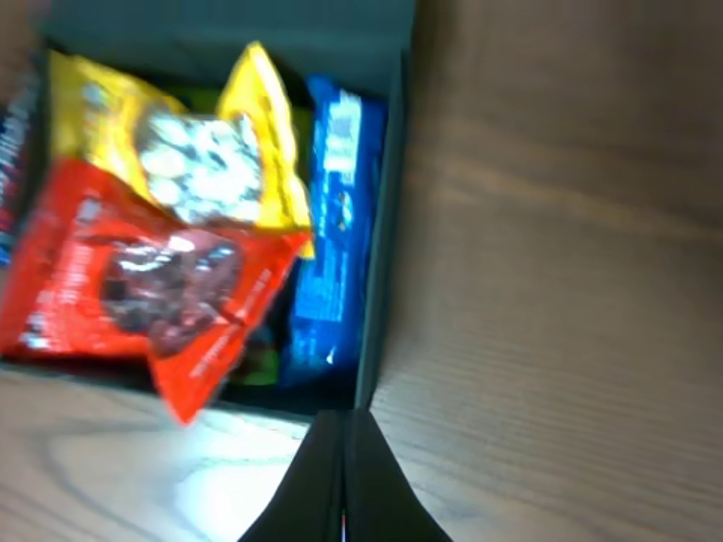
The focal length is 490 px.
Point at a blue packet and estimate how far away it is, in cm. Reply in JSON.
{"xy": [326, 336], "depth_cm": 26.5}
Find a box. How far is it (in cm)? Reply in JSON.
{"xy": [167, 39], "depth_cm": 25.1}
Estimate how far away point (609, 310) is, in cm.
28.4
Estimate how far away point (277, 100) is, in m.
0.251
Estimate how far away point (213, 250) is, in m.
0.251
